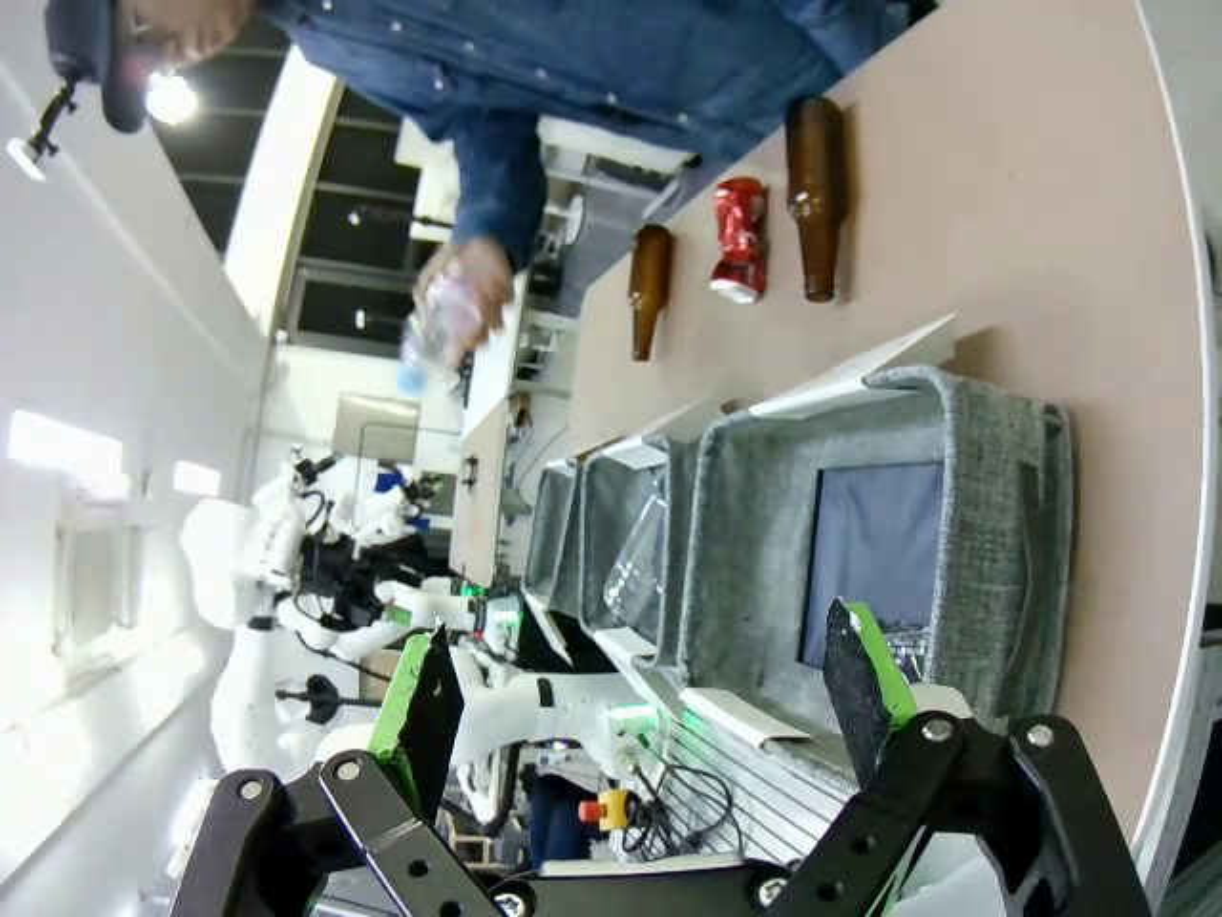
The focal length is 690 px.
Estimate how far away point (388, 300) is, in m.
5.01
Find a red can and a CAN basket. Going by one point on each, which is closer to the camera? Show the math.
Red can: at (736, 235), depth ≈ 68.8 cm
CAN basket: at (982, 497), depth ≈ 29.7 cm
Comparison: 29.7 < 68.8
Closer: CAN basket
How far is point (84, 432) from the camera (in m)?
2.17
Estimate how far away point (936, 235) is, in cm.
44.9
